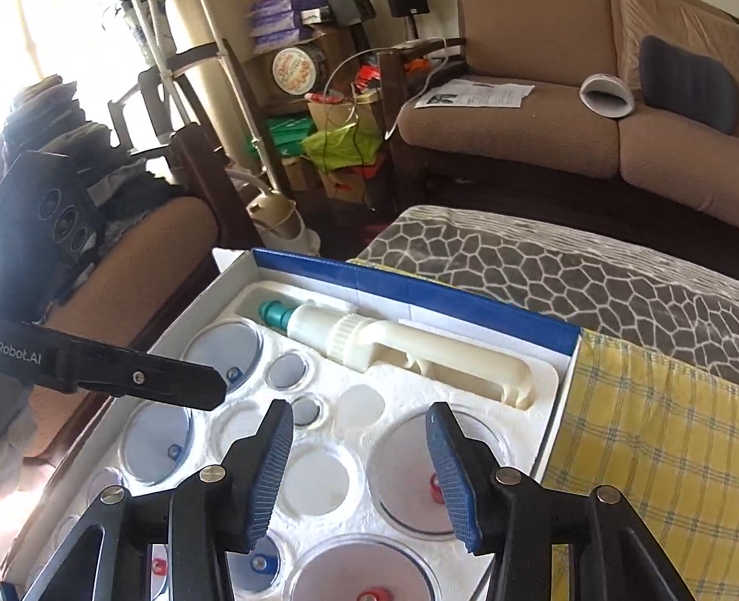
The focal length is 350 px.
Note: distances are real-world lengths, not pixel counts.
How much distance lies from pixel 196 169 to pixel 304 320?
2.031 feet

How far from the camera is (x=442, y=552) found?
126mm

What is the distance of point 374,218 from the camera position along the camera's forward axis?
1.234 metres

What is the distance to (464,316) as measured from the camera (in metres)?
0.209

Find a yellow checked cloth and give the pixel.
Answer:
(679, 450)

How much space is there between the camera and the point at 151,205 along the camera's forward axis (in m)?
0.690

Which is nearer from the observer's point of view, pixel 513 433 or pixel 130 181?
pixel 513 433

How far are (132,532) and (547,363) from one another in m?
0.203

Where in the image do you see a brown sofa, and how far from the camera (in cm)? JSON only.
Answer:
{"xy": [623, 125], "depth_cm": 64.2}

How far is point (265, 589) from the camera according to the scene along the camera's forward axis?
123 millimetres

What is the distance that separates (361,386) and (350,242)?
99.4 cm

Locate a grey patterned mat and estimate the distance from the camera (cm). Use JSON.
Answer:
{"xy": [565, 279], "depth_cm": 33.3}

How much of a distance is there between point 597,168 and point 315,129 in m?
1.043

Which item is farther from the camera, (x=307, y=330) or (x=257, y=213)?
(x=257, y=213)

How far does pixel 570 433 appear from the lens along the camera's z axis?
0.222m

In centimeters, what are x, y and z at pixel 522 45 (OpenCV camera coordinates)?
(57.2, -94.5, 94.7)

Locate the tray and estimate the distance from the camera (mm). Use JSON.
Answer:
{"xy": [366, 387], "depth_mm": 201}

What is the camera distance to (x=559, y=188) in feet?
2.556

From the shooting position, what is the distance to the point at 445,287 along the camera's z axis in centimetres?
21.2

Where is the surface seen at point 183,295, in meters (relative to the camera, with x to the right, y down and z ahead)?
(-0.408, -0.014, 0.693)
